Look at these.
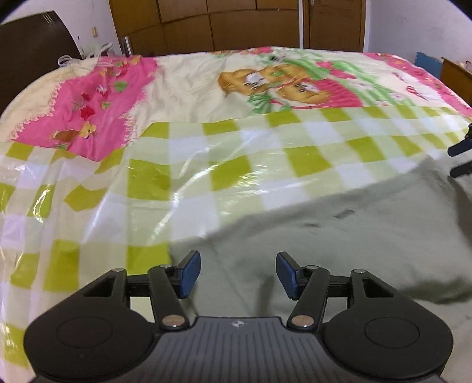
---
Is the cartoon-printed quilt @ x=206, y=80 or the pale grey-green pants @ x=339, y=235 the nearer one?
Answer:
the pale grey-green pants
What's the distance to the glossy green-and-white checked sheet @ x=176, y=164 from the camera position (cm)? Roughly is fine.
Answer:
28 cm
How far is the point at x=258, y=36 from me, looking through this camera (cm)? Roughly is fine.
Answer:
154 cm
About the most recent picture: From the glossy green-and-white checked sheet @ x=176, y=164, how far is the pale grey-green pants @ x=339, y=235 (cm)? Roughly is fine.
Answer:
22 cm
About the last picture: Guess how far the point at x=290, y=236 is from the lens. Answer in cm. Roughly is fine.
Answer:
20 cm
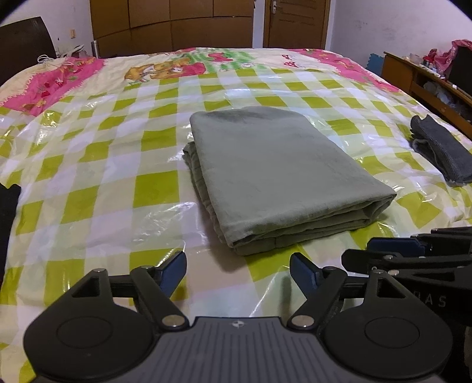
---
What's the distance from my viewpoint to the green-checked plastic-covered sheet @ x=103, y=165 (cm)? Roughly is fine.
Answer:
27 cm
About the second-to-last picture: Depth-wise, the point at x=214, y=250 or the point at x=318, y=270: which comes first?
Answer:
the point at x=318, y=270
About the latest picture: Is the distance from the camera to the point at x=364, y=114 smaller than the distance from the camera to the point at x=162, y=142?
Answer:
no
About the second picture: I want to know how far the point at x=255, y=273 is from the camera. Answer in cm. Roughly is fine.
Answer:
18 cm
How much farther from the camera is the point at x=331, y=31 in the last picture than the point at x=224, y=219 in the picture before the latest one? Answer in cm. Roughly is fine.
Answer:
186 cm
